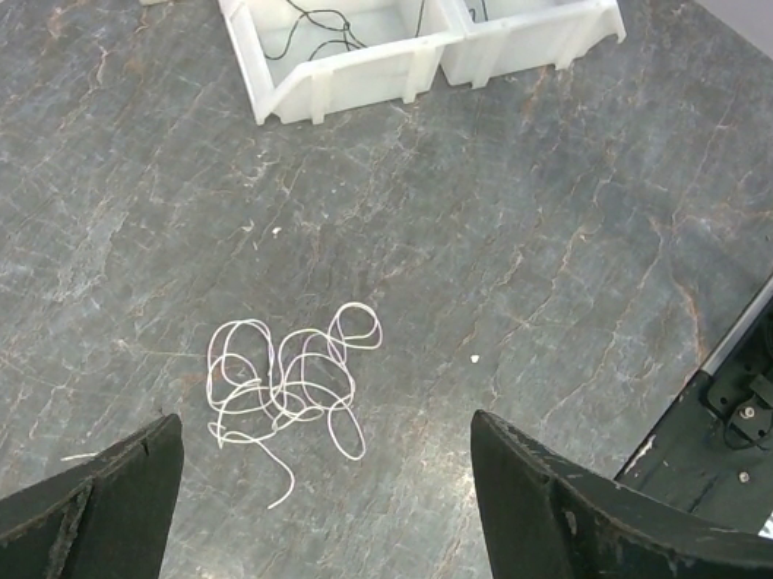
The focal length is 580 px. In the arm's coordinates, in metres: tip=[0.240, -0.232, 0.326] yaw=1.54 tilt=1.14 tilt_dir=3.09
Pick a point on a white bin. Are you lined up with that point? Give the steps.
White bin: at (297, 88)
Going straight down, the gripper lands at: (311, 483)
Gap right in the image ≈ -0.016 m
Gap up in the image ≈ 0.315 m
Image right, in the arm's axes = (cos(yaw), sin(yaw)) = (cos(1.54), sin(1.54)) = (0.031, 1.000)
Image up, in the arm's axes = (-sin(yaw), cos(yaw)) = (-1.000, 0.031)
Move = gap right * image right + gap up * image up = -0.016 * (0.031, 1.000) + 0.315 * (-1.000, 0.031) = (-0.315, -0.006) m
New position = tip + move = (0.240, -0.232) + (-0.315, -0.006) = (-0.075, -0.238) m
Distance to move = sqrt((-0.315)^2 + (-0.006)^2) = 0.315 m
Lined up (within 0.02 m)? 0.315 >= 0.02, so no
